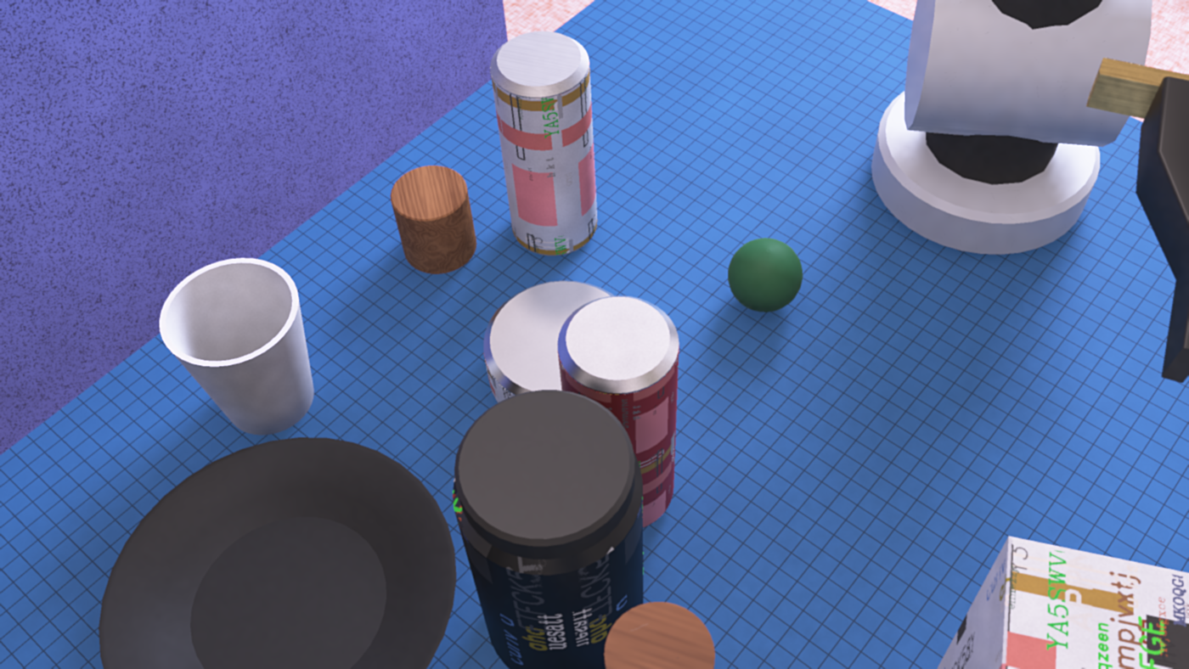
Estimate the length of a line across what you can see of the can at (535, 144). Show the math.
Physical size ≈ 5.1 cm
Edge pixels: (501, 147), (592, 140)
Apparent size = √((592 − 501)² + (147 − 140)²) = 91 px
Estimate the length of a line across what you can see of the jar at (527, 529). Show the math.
Physical size ≈ 7.2 cm
Edge pixels: (460, 530), (642, 528)
Apparent size = √((642 − 460)² + (530 − 528)²) = 182 px
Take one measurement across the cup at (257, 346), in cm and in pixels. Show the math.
Physical size ≈ 9.4 cm
Edge pixels: (194, 272), (309, 406)
Apparent size = √((309 − 194)² + (406 − 272)²) = 177 px
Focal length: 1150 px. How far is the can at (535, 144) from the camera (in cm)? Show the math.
Depth = focal length × physical size ÷ apparent size = 1150 × 5.1 ÷ 91 = 64.5 cm
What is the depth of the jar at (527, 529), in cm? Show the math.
Depth = focal length × physical size ÷ apparent size = 1150 × 7.2 ÷ 182 = 45.5 cm
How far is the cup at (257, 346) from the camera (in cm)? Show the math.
Depth = focal length × physical size ÷ apparent size = 1150 × 9.4 ÷ 177 = 61.1 cm
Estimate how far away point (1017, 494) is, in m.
0.60
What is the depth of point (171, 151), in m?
0.94
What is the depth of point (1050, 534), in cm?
58.2
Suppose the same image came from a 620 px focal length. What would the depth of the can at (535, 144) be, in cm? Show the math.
Depth = focal length × physical size ÷ apparent size = 620 × 5.1 ÷ 91 = 34.7 cm
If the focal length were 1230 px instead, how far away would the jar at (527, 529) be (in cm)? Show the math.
Depth = focal length × physical size ÷ apparent size = 1230 × 7.2 ÷ 182 = 48.7 cm
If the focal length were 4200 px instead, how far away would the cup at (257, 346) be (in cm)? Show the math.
Depth = focal length × physical size ÷ apparent size = 4200 × 9.4 ÷ 177 = 223.1 cm
